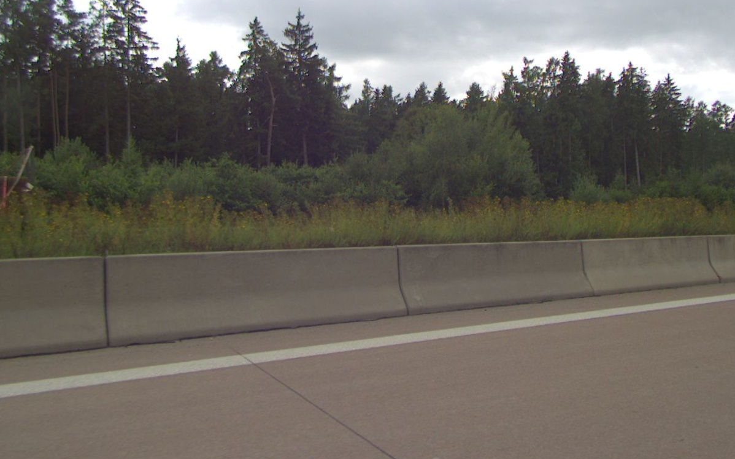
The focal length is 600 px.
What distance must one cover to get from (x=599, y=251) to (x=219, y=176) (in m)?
40.8

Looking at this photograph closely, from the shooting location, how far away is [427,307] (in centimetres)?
776

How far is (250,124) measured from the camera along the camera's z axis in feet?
251

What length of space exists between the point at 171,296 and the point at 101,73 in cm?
7478

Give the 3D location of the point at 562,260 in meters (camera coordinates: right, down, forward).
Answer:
(2.96, 0.44, 9.40)

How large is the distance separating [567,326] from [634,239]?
4272 millimetres

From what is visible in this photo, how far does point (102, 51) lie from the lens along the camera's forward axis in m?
71.5

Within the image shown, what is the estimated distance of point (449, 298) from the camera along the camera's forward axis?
7.94 m

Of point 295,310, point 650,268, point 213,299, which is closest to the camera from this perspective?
point 213,299

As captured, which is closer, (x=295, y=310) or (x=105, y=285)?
(x=105, y=285)

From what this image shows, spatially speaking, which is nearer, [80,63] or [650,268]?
[650,268]

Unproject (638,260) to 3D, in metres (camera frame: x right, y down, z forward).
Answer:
(4.56, 0.48, 10.46)

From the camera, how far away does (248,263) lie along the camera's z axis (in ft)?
21.7

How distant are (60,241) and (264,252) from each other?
2.11m

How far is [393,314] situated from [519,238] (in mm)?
2610

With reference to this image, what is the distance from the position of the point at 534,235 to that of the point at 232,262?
5.05m

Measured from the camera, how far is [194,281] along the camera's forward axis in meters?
6.29

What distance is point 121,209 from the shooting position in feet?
24.3

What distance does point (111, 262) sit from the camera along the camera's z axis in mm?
5824

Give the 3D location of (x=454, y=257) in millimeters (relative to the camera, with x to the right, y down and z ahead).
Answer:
(1159, 350, 8231)

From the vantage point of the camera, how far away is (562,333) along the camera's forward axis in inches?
262

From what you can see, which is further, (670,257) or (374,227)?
(670,257)

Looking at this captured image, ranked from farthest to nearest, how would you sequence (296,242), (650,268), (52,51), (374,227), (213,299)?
(52,51) > (650,268) > (374,227) > (296,242) > (213,299)
